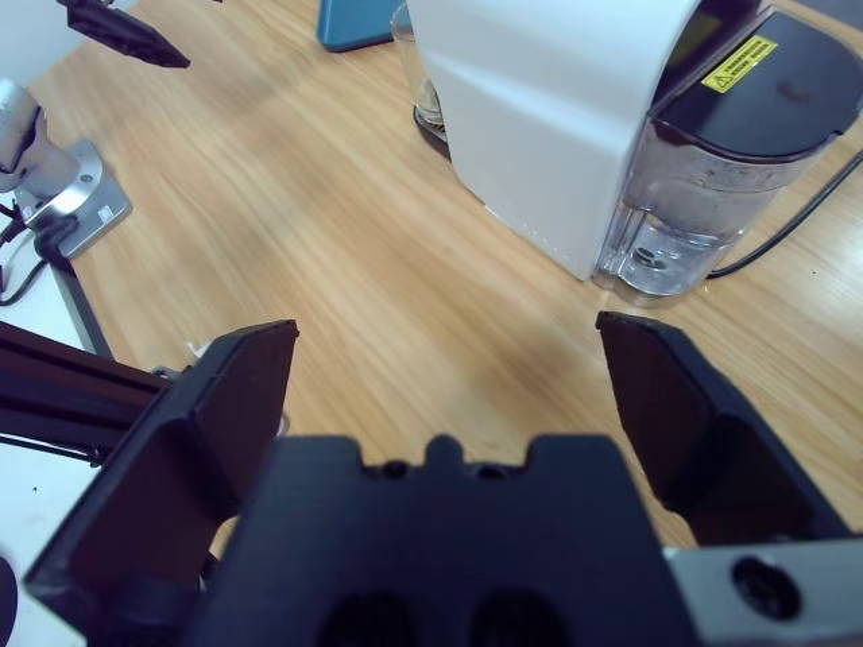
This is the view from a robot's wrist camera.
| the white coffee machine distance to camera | 20.9 cm |
